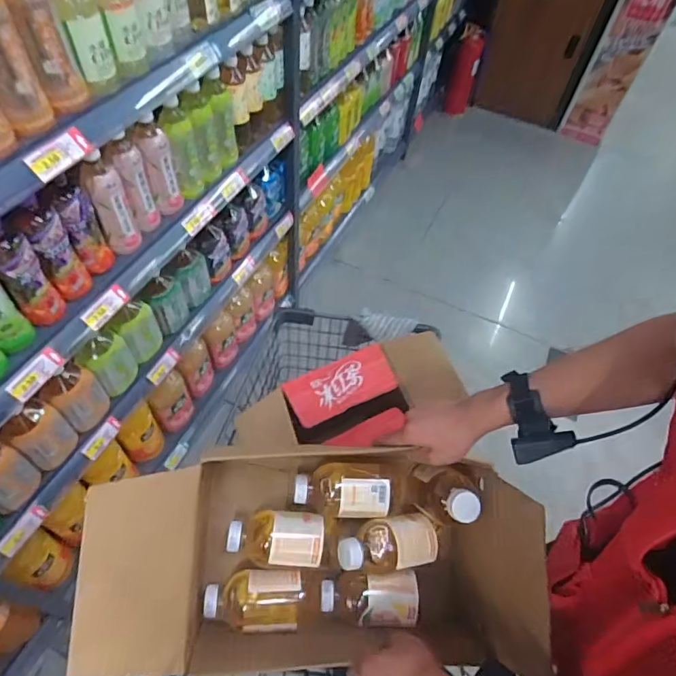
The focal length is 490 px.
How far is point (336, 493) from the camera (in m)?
0.680
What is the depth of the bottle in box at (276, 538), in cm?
69.6
